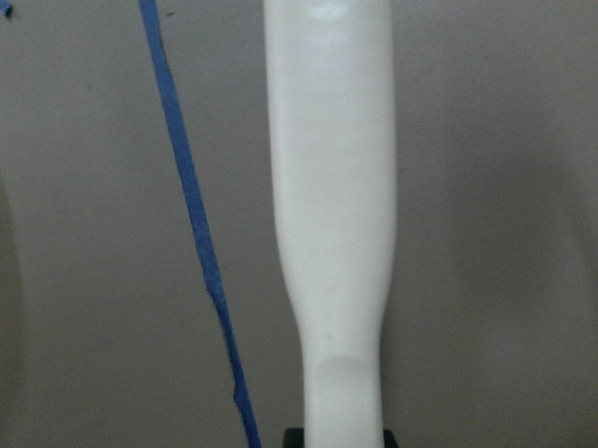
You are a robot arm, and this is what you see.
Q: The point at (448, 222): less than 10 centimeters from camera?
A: No
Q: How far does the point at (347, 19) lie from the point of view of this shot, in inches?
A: ~4.8 inches
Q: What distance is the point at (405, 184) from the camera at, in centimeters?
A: ~23.6 centimeters
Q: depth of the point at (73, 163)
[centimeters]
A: ~25.4 centimeters
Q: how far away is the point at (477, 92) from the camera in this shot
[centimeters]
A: ~23.0 centimeters
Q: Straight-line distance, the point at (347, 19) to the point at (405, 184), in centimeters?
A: ~12.7 centimeters
